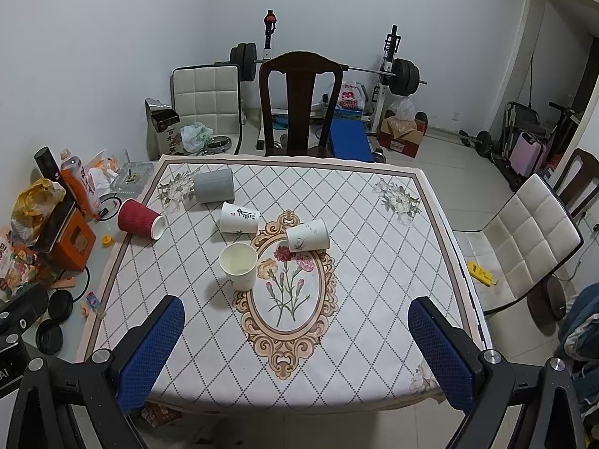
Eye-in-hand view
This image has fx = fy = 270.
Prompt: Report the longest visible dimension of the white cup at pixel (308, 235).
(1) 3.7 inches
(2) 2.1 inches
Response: 1

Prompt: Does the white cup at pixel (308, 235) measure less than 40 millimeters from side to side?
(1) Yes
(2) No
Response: 2

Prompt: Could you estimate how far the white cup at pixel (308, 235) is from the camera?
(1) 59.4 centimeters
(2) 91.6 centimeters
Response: 1

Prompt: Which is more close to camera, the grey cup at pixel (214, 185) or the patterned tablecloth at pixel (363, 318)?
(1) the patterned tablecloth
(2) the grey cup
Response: 1

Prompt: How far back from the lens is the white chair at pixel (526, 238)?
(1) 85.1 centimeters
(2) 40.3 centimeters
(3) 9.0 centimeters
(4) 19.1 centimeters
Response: 1

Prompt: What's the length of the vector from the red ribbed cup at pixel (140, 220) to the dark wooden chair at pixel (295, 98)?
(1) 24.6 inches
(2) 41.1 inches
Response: 2

